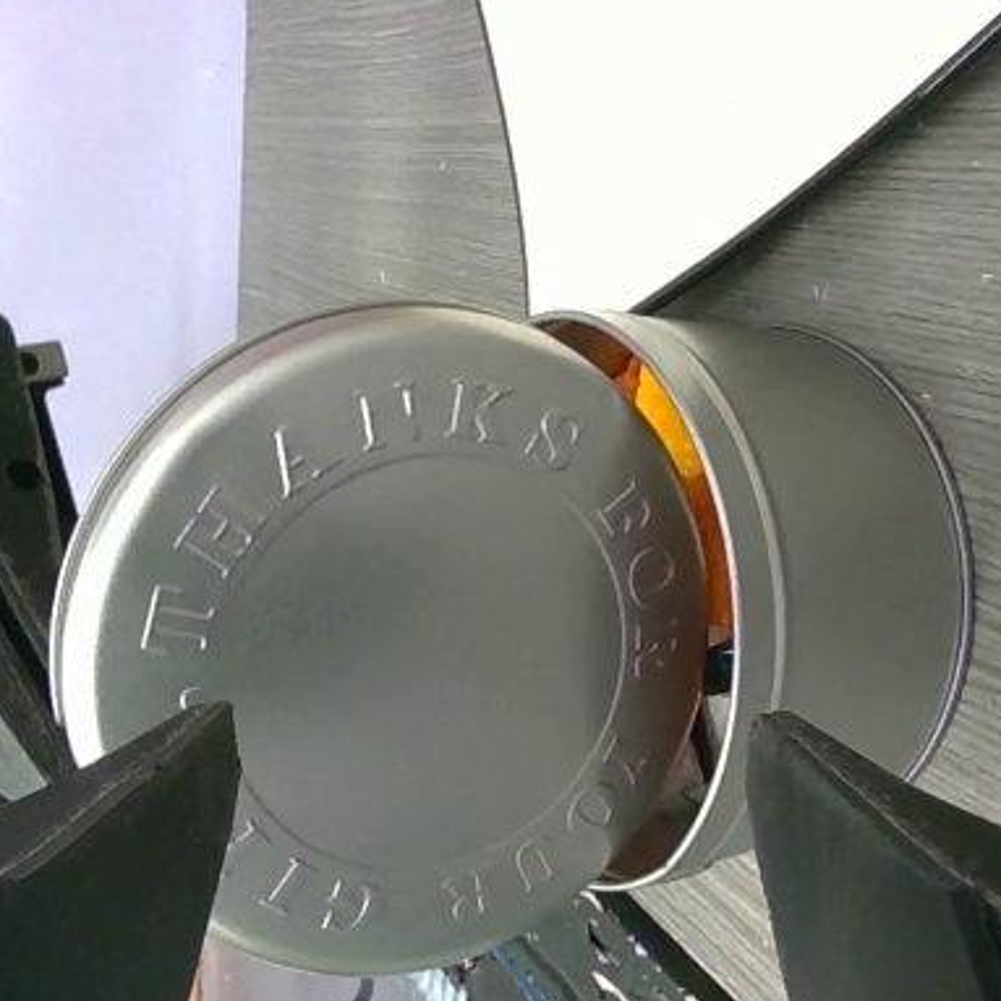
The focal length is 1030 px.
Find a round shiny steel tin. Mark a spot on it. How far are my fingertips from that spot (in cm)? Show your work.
Where the fingertips would meet: pixel (488, 731), depth ≈ 14.9 cm
Round shiny steel tin: pixel (398, 531), depth ≈ 18.2 cm
Ahead = object depth − fingertip depth = 18.2 − 14.9 = 3.3 cm
Right of the fingertips ≈ -1.6 cm
Down from the fingertips ≈ -3.1 cm
Straight-line distance = √(ahead² + right² + down²) = √(3.3² + (-1.6)² + (-3.1)²) = 4.8 cm
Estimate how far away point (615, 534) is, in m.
0.200
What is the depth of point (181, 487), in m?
0.170
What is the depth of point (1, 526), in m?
0.210
